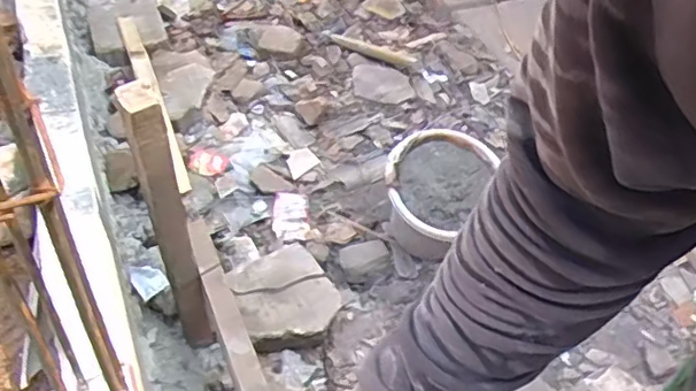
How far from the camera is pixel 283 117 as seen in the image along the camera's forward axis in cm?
160.7

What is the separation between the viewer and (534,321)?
1.385 ft

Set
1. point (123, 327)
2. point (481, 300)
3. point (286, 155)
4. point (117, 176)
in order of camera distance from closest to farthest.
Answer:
1. point (481, 300)
2. point (123, 327)
3. point (117, 176)
4. point (286, 155)

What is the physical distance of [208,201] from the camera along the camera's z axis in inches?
54.22

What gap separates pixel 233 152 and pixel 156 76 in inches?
11.48

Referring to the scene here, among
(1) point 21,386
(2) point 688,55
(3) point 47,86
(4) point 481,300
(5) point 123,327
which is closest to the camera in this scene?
(2) point 688,55

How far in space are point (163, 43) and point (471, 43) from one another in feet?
2.895

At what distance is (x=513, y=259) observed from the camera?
411 millimetres

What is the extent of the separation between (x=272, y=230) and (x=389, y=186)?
0.926 feet

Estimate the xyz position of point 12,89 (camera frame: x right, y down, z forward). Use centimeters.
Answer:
(-16.2, -5.1, 31.9)

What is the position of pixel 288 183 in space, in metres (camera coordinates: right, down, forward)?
(-0.131, -0.027, 1.464)

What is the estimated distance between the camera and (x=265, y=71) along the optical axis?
5.602 feet

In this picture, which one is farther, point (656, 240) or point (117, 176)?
point (117, 176)

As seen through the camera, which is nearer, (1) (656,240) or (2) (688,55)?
(2) (688,55)

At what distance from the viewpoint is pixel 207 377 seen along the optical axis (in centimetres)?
113.6

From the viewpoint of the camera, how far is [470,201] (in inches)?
50.25

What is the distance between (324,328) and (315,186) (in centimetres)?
38.6

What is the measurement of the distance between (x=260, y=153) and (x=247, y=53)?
0.357 meters

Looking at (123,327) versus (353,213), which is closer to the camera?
(123,327)

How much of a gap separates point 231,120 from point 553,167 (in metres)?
1.297

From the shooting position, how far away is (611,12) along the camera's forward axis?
24.5 centimetres

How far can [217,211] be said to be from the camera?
4.520ft

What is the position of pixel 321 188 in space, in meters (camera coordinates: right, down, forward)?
(-0.060, -0.017, 1.473)
